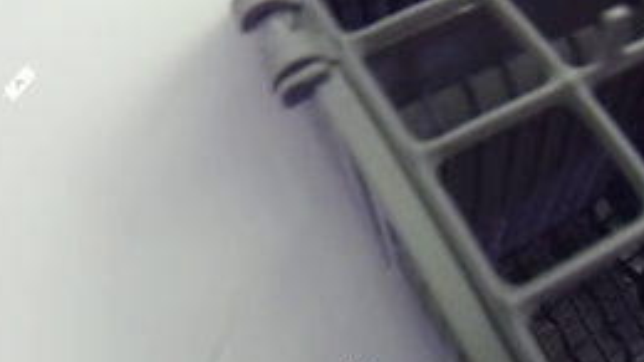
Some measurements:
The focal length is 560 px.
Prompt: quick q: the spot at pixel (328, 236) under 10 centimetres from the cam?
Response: no

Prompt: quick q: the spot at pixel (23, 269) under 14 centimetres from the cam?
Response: no

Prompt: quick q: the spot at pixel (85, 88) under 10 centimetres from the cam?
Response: no

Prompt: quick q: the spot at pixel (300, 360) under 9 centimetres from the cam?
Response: no

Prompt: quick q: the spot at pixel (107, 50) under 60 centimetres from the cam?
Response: yes

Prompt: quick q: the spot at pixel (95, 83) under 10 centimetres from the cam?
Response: no

